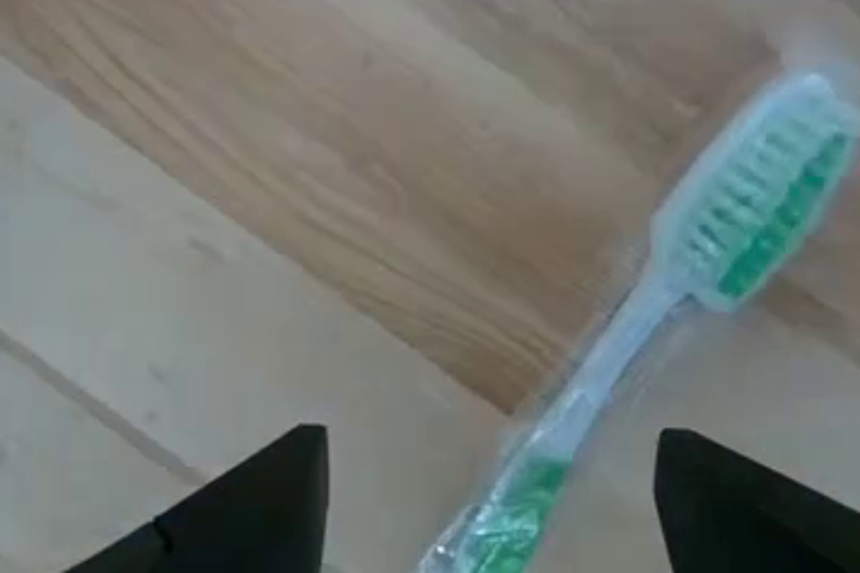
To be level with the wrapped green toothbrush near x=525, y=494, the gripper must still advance 1.8 centimeters.
